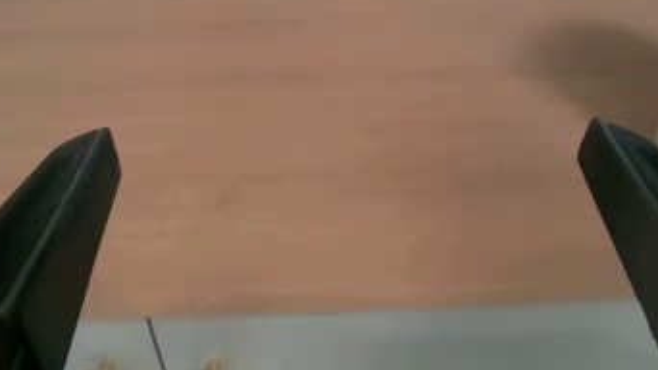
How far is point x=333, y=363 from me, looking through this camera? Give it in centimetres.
Point x=333, y=363 sits about 45 cm away.
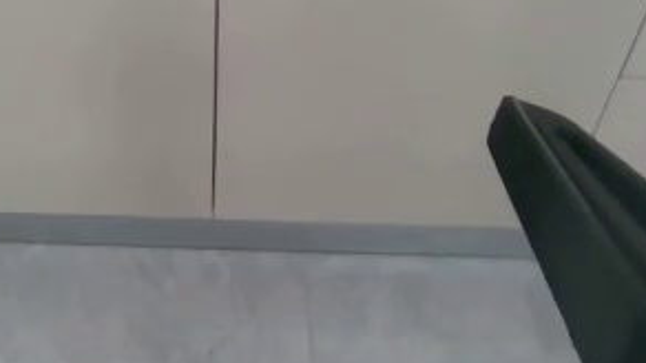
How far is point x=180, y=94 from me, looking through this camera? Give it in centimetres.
Point x=180, y=94 sits about 77 cm away.
